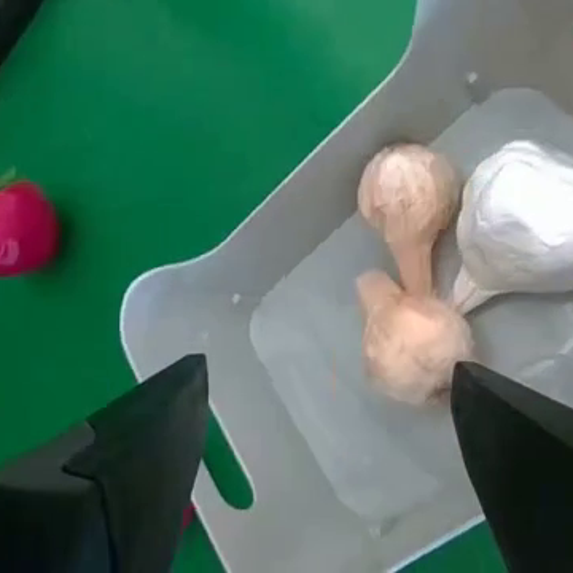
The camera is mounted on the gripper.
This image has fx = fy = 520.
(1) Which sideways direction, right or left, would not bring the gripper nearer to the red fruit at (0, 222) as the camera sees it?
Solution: Right
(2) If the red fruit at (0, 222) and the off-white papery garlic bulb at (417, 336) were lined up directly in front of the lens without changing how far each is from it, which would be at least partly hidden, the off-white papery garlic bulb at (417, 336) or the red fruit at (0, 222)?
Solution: The red fruit
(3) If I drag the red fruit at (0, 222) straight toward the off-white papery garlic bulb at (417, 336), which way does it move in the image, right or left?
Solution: Right
